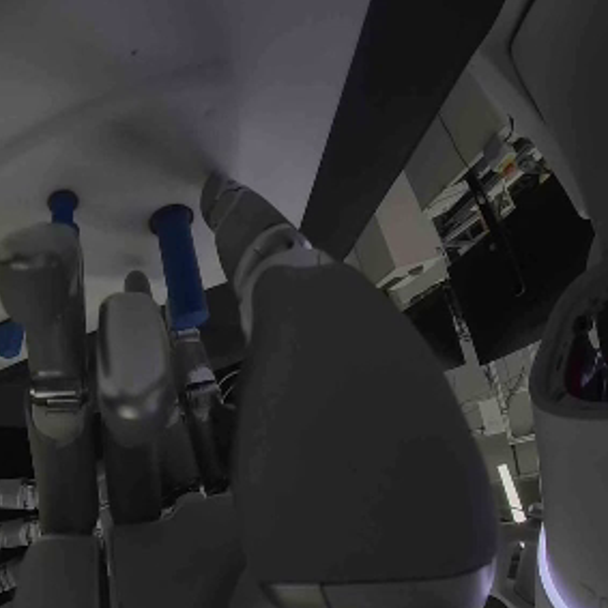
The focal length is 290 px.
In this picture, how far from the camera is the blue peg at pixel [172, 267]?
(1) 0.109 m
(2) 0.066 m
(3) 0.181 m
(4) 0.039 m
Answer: 1
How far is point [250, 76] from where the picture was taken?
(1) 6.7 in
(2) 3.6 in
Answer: 2
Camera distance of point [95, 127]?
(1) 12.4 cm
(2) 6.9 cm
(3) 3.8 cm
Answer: 2
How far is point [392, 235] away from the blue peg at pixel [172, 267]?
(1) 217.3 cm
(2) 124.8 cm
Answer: 2
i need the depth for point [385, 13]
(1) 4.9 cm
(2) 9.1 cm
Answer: 2
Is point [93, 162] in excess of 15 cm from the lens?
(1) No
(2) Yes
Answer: 1
